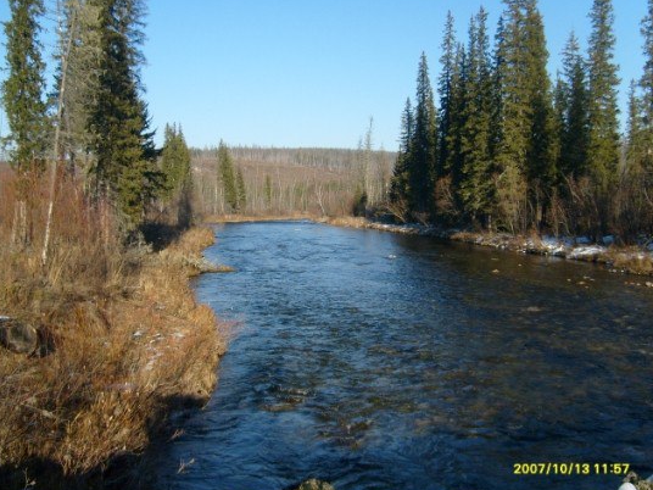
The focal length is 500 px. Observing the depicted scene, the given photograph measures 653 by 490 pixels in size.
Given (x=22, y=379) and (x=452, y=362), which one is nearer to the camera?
(x=22, y=379)

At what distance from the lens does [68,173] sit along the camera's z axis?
17.2 meters

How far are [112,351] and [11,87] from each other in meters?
18.8

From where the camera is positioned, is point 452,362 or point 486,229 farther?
point 486,229

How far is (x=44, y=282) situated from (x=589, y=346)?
12972mm

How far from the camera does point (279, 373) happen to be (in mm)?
10520

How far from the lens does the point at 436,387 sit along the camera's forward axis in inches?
383

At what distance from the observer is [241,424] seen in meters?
8.09

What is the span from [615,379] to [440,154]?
143ft

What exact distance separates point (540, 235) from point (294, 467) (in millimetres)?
32293

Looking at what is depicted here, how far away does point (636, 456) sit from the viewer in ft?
22.9

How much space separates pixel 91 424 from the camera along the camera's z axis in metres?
6.21

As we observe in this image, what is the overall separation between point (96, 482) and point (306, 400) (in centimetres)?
427

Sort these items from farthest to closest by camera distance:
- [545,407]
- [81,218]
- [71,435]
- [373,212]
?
[373,212], [81,218], [545,407], [71,435]

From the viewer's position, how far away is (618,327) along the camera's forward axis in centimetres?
1400

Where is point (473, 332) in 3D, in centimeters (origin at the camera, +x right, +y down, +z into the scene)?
(408, 242, 1373)

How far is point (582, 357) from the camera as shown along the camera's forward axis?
11384mm

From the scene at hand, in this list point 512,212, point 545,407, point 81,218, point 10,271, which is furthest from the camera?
point 512,212

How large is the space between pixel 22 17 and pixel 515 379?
24.4m

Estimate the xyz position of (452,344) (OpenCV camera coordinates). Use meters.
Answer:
(3.23, 2.54, 12.65)

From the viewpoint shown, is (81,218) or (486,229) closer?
(81,218)

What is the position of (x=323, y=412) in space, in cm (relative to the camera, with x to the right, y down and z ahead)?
(-5, 290, 860)

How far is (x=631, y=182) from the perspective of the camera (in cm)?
2937
